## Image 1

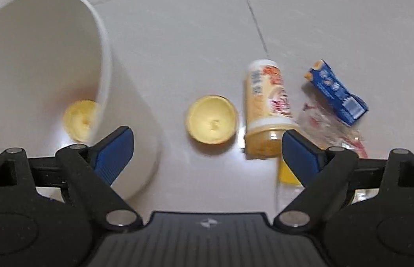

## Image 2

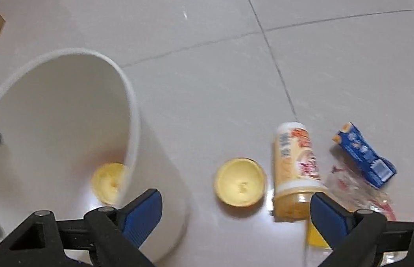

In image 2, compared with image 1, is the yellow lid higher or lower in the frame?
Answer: lower
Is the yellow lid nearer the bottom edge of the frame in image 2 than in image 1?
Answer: yes
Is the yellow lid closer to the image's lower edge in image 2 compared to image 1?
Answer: yes
